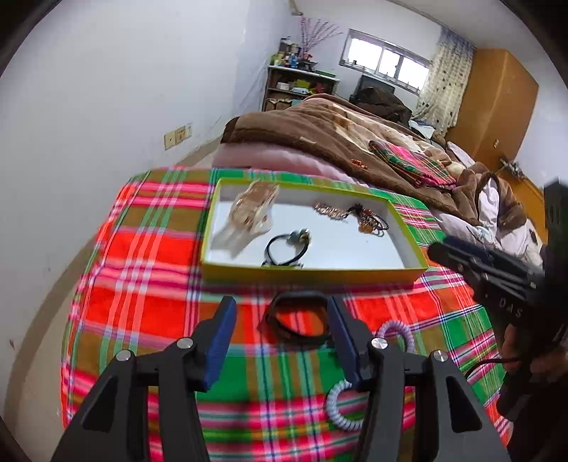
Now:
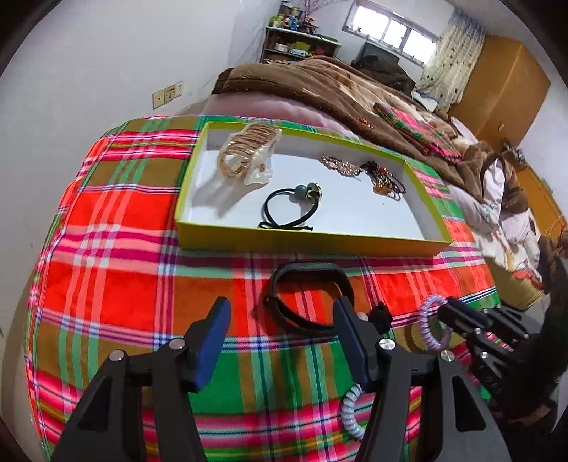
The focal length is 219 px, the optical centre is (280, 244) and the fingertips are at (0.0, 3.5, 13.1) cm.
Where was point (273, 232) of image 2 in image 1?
[273, 270]
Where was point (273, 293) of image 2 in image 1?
[272, 313]
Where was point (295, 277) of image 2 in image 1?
[289, 302]
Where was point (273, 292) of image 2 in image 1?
[272, 313]
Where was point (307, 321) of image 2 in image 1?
[298, 334]
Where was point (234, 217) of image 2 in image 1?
[243, 258]
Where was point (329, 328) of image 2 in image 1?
[316, 339]
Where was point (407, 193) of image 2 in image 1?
[390, 229]
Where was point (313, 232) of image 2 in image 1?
[303, 269]
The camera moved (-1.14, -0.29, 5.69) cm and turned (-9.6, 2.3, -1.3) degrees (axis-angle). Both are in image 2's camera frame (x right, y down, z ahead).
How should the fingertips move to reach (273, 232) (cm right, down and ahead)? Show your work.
In image 1: (273, 270)
Lens distortion: too large to triangulate
Depth by eye ≈ 14.7 cm
Right of the camera = (x − centre x) × depth ÷ focal length = (273 − 280) × 14.7 ÷ 219 = -0.5 cm
Down from the camera = (y − centre y) × depth ÷ focal length = (232 − 244) × 14.7 ÷ 219 = -0.8 cm
From the fingertips = (right, down, depth) − fingertips = (-0.5, -0.8, 14.7) − (0.0, 3.5, 13.1) = (-0.5, -4.3, 1.6) cm
Between the fingers? no
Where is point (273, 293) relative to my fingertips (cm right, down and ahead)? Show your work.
In image 1: (272, 313)
Lens distortion: too large to triangulate
Depth by eye ≈ 14.0 cm
Right of the camera = (x − centre x) × depth ÷ focal length = (273 − 280) × 14.0 ÷ 219 = -0.4 cm
Down from the camera = (y − centre y) × depth ÷ focal length = (293 − 244) × 14.0 ÷ 219 = 3.1 cm
From the fingertips = (right, down, depth) − fingertips = (-0.4, 3.1, 14.0) − (0.0, 3.5, 13.1) = (-0.4, -0.4, 0.9) cm
Between the fingers? maybe
